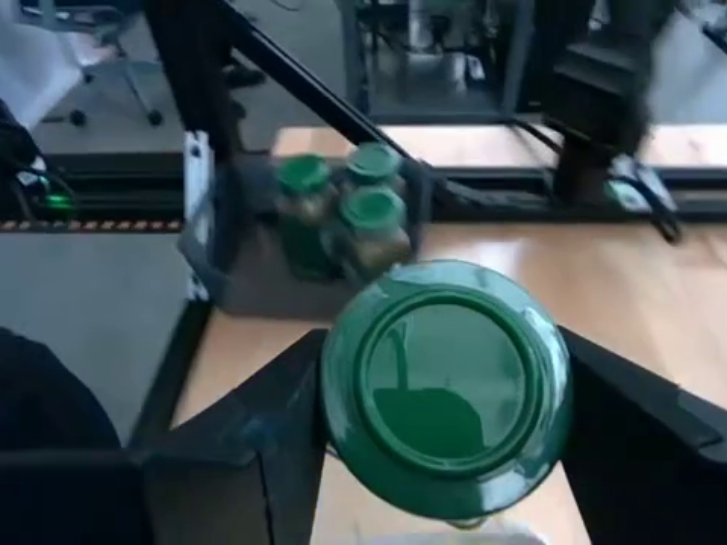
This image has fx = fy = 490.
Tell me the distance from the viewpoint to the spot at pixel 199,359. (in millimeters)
411 mm.
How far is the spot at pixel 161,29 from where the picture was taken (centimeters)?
39.7 cm.
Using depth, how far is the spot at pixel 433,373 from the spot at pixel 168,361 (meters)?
0.375 m.
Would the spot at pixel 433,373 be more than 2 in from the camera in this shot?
Yes.
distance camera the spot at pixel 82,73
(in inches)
107.3 in.
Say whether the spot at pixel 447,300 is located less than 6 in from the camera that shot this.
Yes.
